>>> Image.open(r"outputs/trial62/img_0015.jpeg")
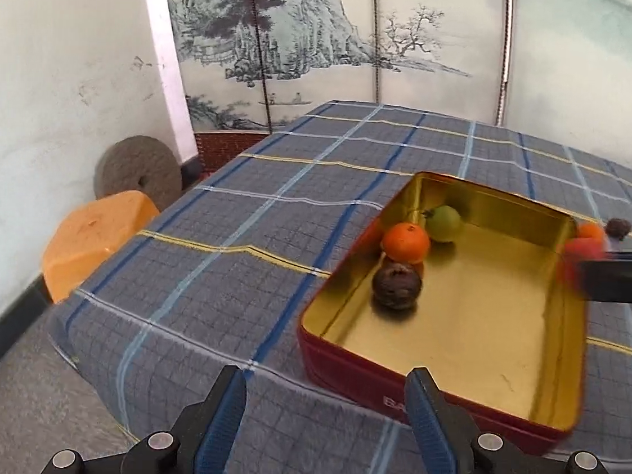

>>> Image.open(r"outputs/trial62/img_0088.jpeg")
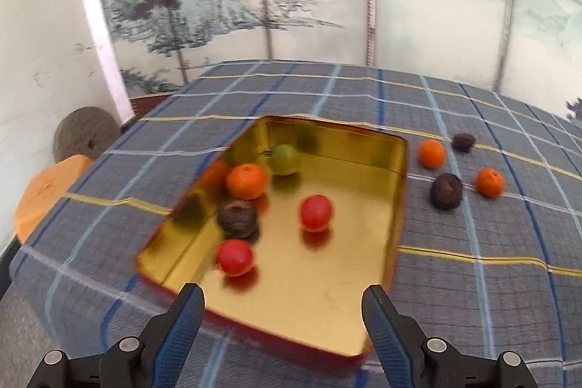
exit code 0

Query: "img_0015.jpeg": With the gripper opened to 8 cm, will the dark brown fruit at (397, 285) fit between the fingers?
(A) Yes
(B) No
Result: (A) Yes
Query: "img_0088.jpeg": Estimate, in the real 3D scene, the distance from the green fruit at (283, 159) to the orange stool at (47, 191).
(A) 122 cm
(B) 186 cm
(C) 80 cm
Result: (C) 80 cm
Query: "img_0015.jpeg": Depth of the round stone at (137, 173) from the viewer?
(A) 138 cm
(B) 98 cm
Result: (A) 138 cm
